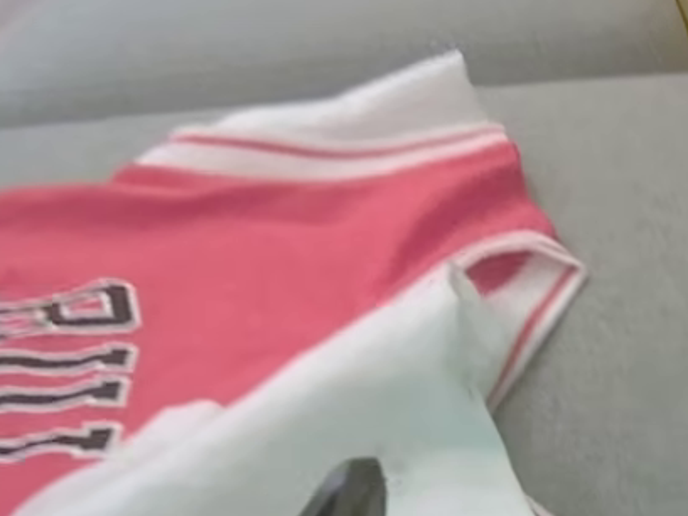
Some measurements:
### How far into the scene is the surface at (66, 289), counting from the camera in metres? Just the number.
0.328

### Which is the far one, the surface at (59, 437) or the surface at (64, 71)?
surface at (64, 71)

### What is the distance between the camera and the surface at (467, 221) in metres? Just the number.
0.308

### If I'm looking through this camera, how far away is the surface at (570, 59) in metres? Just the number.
0.612

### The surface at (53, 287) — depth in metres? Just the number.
0.331

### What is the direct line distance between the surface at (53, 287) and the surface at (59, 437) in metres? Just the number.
0.081

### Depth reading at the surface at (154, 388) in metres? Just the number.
0.273

